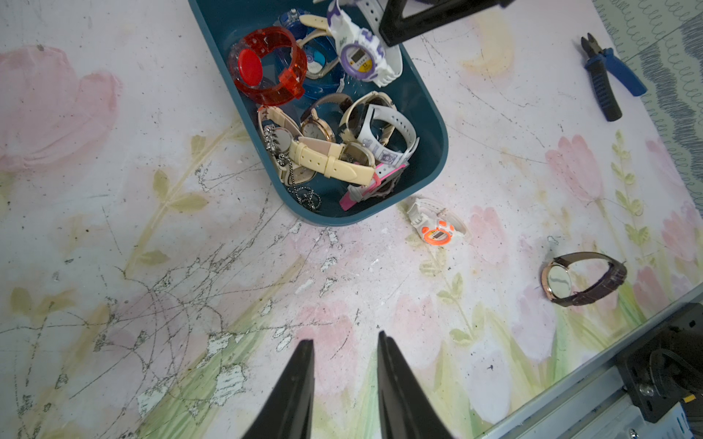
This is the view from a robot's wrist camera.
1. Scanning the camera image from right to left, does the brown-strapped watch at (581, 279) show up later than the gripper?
no
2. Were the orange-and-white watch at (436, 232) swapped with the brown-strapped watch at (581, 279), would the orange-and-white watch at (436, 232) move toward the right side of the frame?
yes
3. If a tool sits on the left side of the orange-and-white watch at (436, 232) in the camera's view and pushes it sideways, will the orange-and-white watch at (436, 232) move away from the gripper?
yes
